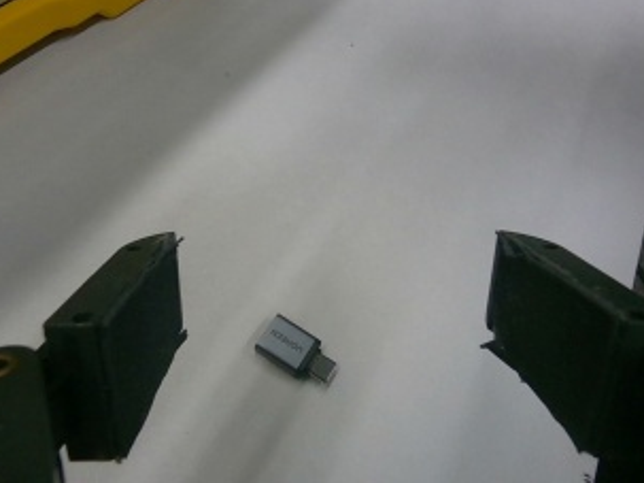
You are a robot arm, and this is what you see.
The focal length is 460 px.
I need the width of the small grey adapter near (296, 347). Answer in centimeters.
1.4 cm
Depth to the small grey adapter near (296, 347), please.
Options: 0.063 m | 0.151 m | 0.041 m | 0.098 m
0.151 m
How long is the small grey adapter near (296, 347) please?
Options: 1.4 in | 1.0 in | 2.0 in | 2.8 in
1.0 in
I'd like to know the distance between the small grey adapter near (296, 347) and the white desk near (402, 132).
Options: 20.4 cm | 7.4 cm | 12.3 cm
12.3 cm
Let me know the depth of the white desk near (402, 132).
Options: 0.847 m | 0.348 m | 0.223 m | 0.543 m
0.223 m
